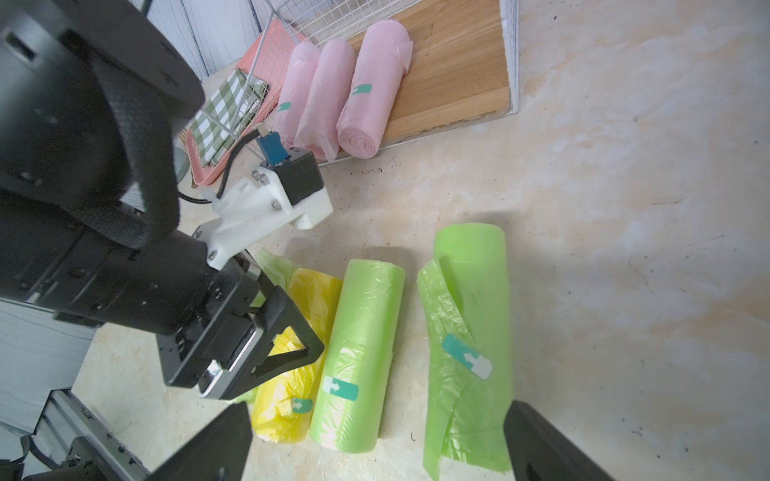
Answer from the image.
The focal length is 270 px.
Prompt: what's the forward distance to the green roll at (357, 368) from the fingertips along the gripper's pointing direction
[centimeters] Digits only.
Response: 7.4

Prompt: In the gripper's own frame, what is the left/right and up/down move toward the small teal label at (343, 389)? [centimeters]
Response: 2.6 left / 7.4 down

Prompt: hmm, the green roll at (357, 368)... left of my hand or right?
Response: left

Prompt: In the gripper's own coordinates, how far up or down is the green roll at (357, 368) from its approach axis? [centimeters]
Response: 6.2 down

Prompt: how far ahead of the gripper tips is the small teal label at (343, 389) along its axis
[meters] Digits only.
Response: 0.066

